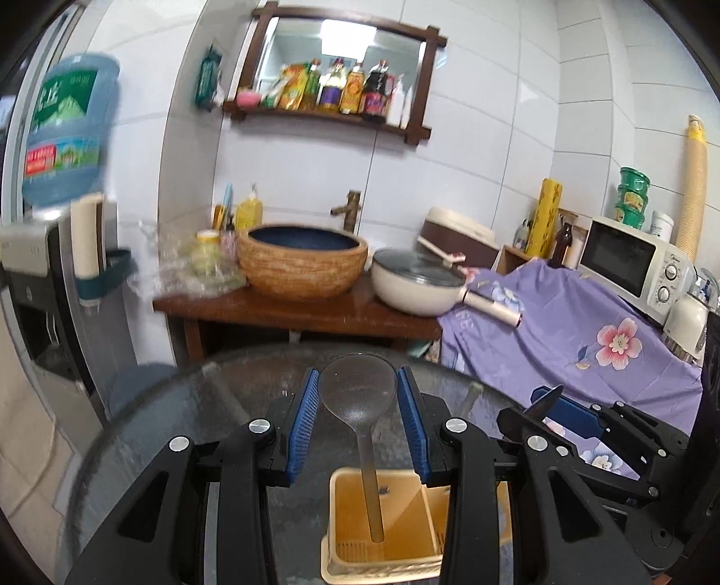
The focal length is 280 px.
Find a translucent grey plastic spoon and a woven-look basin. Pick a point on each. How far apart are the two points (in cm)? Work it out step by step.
Translucent grey plastic spoon: pixel (358, 384), depth ≈ 13.2 cm
Woven-look basin: pixel (293, 263), depth ≈ 62.7 cm
Offset in the image plane ≈ 20.3 cm
Depth offset = 62.7 − 13.2 = 49.5 cm
Total distance = √(offset in the image plane² + depth offset²) = √(20.3² + 49.5²) = 53.5 cm
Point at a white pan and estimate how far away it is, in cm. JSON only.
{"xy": [413, 283], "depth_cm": 68.1}
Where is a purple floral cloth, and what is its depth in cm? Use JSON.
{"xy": [578, 338], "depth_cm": 66.1}
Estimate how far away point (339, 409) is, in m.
0.125
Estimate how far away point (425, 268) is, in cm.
75.5
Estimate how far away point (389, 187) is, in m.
0.988
